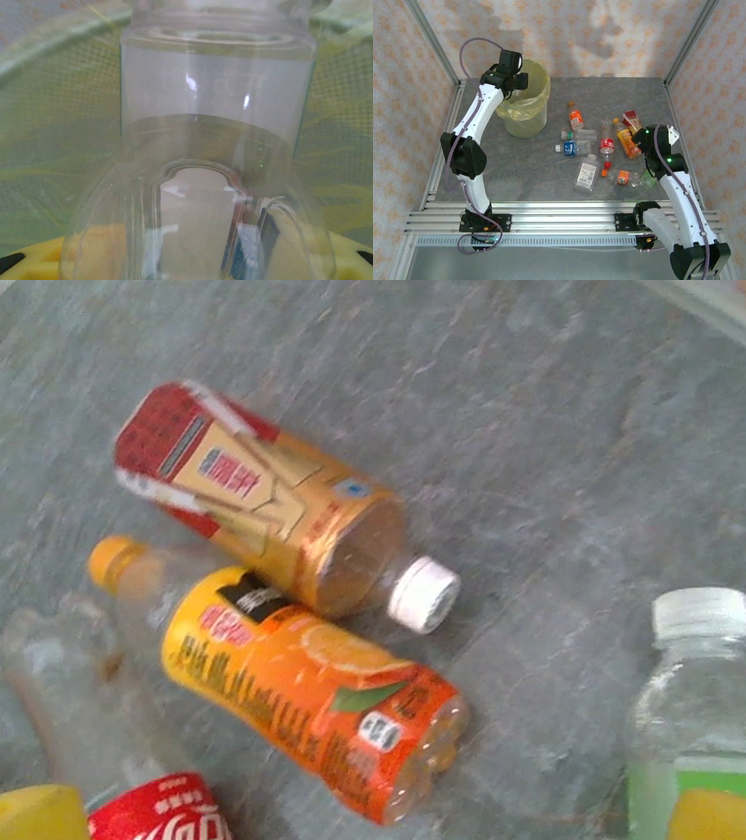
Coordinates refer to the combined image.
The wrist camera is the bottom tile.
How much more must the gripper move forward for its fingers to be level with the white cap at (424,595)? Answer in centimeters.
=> 14.9 centimeters
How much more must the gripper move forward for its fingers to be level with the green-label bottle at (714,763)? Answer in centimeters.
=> 7.4 centimeters
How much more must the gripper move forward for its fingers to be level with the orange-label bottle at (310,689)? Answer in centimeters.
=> 12.0 centimeters
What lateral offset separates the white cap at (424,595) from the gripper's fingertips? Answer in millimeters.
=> Right 20 millimeters
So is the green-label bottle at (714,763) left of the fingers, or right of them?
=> Right
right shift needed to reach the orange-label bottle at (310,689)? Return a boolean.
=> False
